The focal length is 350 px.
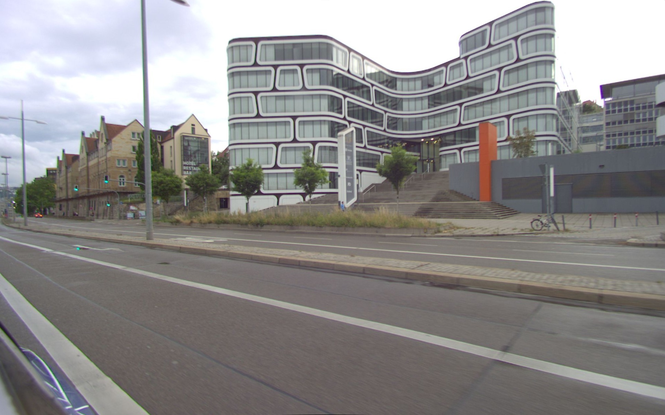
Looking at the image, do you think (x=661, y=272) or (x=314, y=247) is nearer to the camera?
(x=661, y=272)

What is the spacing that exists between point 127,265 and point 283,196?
38.7 meters

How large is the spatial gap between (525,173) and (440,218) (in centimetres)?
1183

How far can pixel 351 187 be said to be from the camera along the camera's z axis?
39.1m

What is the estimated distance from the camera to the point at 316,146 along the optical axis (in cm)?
4817

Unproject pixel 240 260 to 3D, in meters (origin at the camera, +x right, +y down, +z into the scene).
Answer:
(-2.73, 1.67, 10.94)

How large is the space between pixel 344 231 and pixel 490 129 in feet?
77.2

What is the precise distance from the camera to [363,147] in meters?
54.6

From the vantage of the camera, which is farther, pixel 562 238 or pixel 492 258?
pixel 562 238

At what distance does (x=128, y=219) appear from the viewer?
63.0 metres

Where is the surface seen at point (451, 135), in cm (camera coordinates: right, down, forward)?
(2071, -1160, 5784)

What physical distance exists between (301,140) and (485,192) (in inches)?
973

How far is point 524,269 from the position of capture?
822 cm

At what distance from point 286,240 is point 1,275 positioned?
1253cm

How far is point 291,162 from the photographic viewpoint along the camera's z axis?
48549 millimetres

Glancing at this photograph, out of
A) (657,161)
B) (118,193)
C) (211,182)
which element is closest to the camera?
(657,161)

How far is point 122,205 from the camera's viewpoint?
63104 millimetres

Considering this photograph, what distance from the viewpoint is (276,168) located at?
48.7 meters

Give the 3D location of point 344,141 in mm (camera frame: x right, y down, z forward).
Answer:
(1894, -6906, 38036)

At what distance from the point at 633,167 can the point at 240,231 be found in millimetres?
34291

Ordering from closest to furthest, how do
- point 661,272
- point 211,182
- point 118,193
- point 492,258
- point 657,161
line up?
point 661,272
point 492,258
point 657,161
point 211,182
point 118,193

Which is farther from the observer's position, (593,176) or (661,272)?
(593,176)

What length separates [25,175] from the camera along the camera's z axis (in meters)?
41.0
